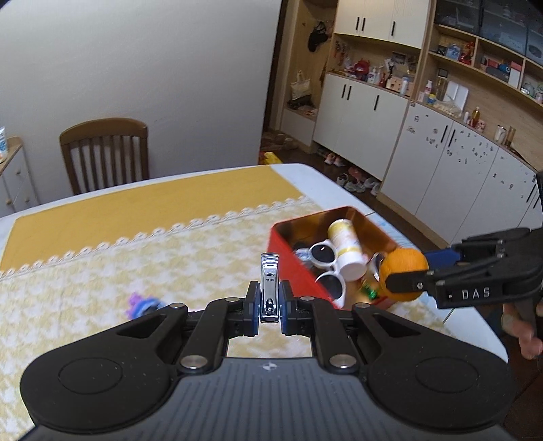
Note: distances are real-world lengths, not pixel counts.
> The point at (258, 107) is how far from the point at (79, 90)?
0.92 m
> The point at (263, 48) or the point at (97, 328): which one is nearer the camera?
the point at (97, 328)
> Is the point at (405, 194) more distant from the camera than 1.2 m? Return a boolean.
true
